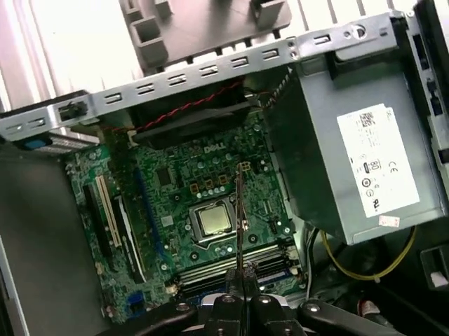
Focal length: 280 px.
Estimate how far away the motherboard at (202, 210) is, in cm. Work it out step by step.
Physical size ≈ 24.6 cm
Opposite edges: (85, 231), (283, 197)
Size in pixels = √((283 − 85)² + (231 − 197)²) = 201 px
Distance = focal length × physical size / size in pixels = 280 × 24.6 / 201 = 34.3 cm
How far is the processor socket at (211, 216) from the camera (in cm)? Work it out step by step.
Physical size ≈ 4.9 cm
Opposite edges: (208, 201), (217, 240)
Size in pixels = √((217 − 208)² + (240 − 201)²) = 40 px
Distance = focal length × physical size / size in pixels = 280 × 4.9 / 40 = 34.3 cm
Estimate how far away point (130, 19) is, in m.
0.334
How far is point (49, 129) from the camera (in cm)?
18.3
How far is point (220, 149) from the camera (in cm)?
34.3
